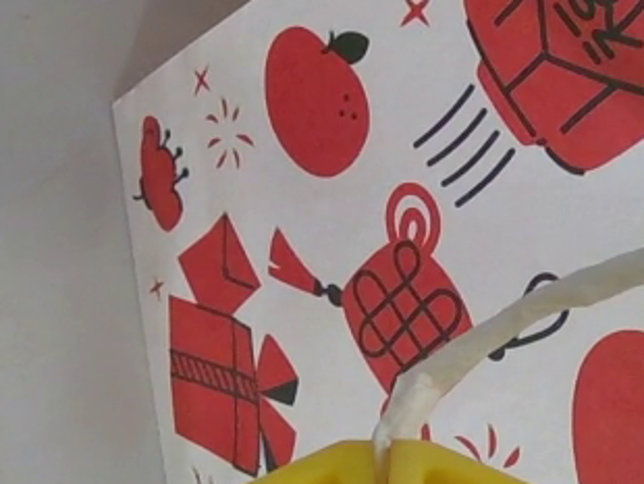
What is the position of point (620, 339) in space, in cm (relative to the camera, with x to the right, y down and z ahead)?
(5.4, 1.8, 14.6)

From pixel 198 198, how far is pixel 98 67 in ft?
0.248

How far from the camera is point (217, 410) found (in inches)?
9.88

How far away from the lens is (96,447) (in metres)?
0.265

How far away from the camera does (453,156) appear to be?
0.171 metres

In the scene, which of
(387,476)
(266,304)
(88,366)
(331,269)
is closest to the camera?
(387,476)

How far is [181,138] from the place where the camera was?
0.804 ft

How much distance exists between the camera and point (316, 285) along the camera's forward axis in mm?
208

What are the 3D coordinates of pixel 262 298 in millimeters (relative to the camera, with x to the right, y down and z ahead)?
(-16, 15, 225)

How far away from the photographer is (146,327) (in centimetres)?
27.8

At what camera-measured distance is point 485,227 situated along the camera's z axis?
16.8 centimetres

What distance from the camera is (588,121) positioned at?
0.145 meters

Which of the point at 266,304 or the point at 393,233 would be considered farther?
the point at 266,304

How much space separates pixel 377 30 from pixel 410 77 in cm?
1.5

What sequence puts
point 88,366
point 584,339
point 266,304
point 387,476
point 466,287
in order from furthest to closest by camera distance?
point 88,366 → point 266,304 → point 466,287 → point 584,339 → point 387,476

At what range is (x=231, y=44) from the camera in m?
0.220

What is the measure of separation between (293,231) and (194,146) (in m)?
0.049

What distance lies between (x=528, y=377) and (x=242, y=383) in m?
0.099

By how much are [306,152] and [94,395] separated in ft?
0.383

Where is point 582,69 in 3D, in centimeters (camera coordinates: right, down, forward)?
(4.7, -3.1, 14.4)

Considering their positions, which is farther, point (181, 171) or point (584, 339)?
point (181, 171)

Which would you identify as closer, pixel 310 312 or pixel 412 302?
pixel 412 302
